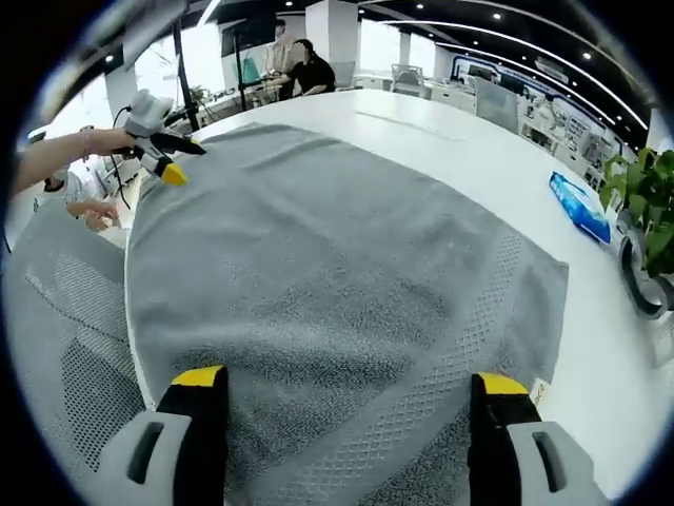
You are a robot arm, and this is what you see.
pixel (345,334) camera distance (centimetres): 12.2
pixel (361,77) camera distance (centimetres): 204.4
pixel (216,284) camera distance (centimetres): 14.5
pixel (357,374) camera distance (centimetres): 10.2
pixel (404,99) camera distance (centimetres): 69.2
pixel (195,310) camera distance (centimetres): 13.1
